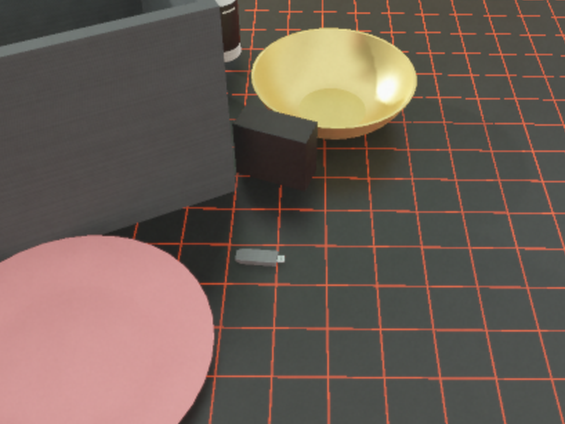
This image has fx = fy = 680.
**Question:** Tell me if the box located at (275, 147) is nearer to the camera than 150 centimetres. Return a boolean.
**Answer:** True

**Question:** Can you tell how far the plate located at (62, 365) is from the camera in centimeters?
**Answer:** The camera sees the plate located at (62, 365) at a depth of 58.6 centimetres.

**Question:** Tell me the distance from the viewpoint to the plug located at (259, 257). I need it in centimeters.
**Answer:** The depth at the plug located at (259, 257) is 65.7 centimetres.

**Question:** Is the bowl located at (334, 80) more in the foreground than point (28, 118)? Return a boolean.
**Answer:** False

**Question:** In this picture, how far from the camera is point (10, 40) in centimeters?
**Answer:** In camera coordinates, point (10, 40) has a depth of 77.1 centimetres.

